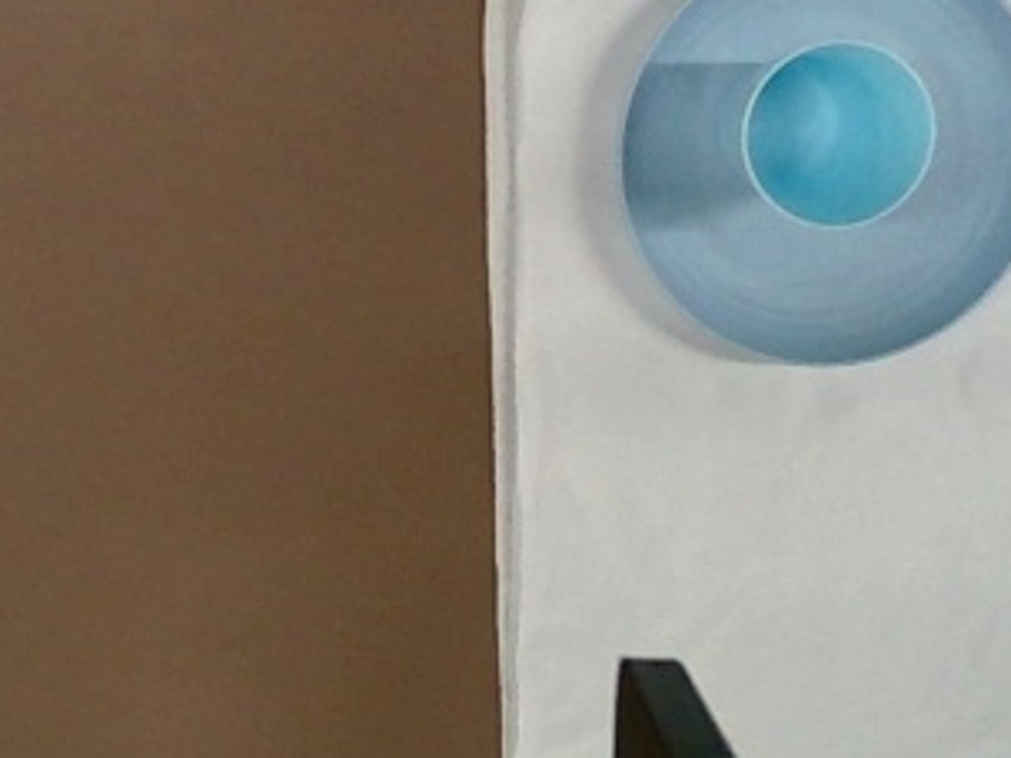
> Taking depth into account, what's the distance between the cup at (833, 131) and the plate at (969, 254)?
9.1 cm.
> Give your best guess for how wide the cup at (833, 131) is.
8.6 cm.
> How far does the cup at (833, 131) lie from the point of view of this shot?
59.9 cm.
